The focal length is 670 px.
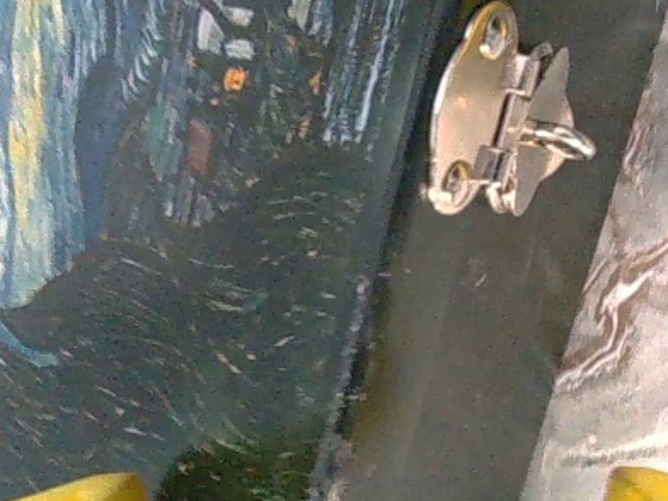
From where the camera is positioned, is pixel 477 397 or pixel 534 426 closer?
pixel 477 397

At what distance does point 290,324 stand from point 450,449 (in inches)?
1.58

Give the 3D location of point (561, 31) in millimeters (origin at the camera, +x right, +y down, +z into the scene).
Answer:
(30, -29, 87)

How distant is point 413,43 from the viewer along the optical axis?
67 mm

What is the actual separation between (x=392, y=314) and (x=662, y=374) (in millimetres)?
84

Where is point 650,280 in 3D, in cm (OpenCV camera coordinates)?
(6.4, 0.6, 13.2)

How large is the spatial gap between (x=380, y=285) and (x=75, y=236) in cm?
5.4

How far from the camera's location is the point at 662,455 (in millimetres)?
131

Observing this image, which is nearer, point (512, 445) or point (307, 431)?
point (307, 431)

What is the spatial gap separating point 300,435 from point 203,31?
0.051 meters

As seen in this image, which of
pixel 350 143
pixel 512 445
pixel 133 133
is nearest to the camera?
pixel 350 143

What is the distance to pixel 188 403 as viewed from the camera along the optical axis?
8.8 centimetres

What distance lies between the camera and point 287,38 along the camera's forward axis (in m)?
0.077

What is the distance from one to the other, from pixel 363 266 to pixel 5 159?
74 millimetres

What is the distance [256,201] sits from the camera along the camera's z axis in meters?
0.080

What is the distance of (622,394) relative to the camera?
135 mm

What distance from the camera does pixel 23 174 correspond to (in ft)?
0.365

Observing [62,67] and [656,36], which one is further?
[656,36]

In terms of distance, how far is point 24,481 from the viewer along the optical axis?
111 mm

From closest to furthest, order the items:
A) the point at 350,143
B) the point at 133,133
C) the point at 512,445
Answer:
the point at 350,143 → the point at 133,133 → the point at 512,445

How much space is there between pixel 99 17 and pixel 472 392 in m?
0.079

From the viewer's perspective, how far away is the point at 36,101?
109mm

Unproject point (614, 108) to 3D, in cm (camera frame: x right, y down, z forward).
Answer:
(5.1, -2.6, 11.9)
